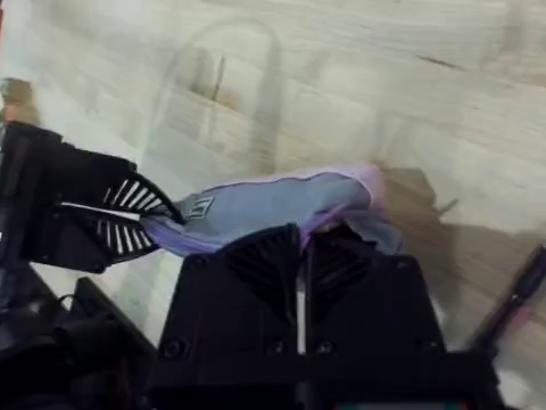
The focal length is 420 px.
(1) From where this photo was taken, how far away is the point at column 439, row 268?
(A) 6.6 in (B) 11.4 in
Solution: B
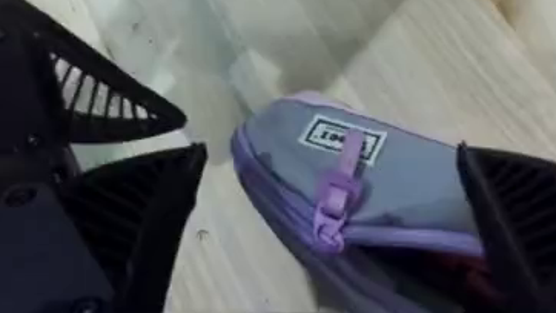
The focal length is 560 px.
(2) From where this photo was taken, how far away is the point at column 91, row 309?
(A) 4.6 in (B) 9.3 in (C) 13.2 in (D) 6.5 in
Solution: A
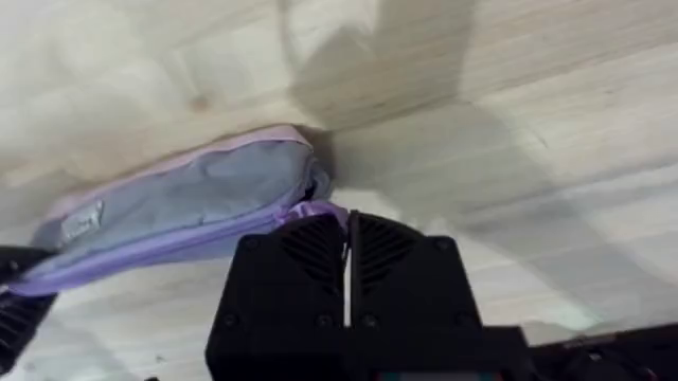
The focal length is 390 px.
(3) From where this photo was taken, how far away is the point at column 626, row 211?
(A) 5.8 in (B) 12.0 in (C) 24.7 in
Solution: B
